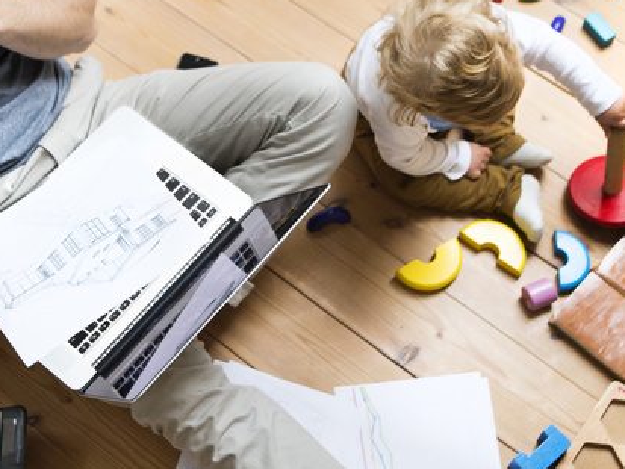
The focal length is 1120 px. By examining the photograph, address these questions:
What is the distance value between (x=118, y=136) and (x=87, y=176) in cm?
7

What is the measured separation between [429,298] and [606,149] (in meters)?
0.36

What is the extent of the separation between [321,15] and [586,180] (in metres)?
0.52

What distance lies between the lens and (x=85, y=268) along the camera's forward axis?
1.39 m

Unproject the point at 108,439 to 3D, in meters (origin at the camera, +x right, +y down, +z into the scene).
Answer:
(-0.29, 0.29, 1.60)

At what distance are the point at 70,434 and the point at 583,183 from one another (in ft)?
2.83

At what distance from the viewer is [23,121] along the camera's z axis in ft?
4.87

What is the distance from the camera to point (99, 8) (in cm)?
190

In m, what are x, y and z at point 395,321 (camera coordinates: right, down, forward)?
(0.12, 0.13, 1.70)

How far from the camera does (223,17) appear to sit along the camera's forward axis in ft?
6.29

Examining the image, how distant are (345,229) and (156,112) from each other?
1.22 feet

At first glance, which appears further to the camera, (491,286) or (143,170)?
(491,286)

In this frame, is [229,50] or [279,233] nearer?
[279,233]

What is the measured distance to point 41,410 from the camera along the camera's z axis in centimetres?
161

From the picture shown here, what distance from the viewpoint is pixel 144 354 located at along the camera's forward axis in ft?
4.55

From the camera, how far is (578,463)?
162cm

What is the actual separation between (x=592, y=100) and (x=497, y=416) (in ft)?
1.52

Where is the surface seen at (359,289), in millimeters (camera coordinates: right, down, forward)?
(68, 82, 1718)

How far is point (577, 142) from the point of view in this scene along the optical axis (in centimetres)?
183

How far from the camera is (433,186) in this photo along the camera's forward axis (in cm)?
171

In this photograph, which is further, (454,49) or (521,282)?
(521,282)
